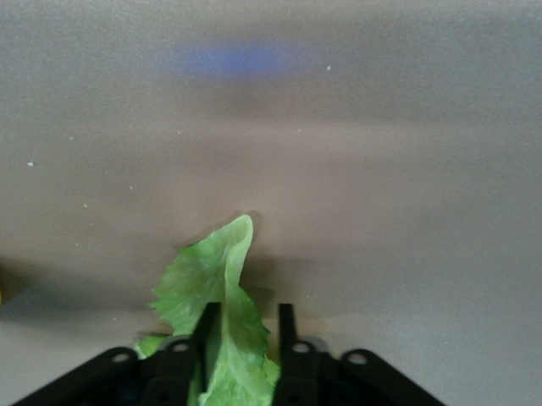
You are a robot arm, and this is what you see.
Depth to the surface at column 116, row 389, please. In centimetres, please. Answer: 10.3
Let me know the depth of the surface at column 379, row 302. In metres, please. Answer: 0.170
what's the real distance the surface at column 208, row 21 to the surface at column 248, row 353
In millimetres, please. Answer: 127
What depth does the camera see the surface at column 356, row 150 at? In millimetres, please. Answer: 129
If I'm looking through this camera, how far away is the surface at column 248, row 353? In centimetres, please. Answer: 13.6
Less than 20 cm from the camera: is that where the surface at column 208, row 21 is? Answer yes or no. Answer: Yes
